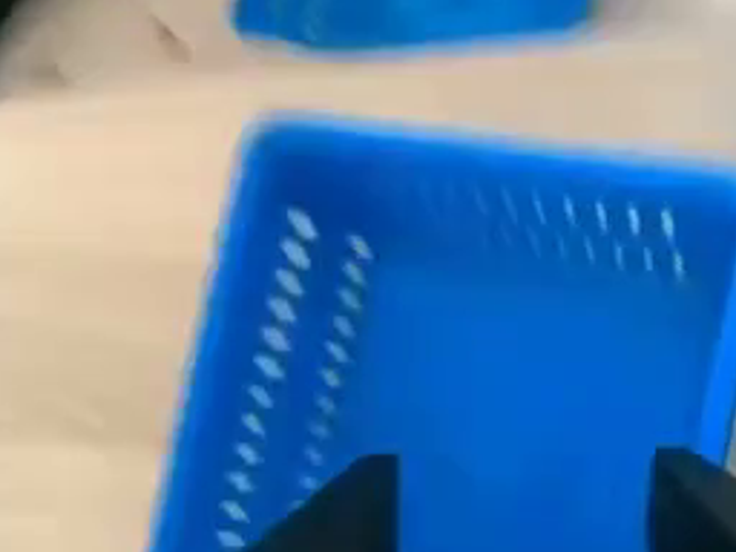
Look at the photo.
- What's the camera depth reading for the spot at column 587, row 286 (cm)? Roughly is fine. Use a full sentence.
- The spot at column 587, row 286 lies at roughly 24 cm from the camera.
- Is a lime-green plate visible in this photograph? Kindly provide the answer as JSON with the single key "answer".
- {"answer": "no"}
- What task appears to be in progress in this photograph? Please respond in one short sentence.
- The gripper appears to be positioned over a basket, possibly to pick it up or to place something in it.
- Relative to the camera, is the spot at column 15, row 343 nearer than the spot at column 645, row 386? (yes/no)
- No
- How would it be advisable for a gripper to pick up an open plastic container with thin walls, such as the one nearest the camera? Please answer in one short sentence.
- It should grip the container firmly by its rim and keep it level while lifting.
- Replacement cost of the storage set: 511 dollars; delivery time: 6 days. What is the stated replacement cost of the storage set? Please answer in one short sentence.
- The stated replacement cost is 511 dollars.
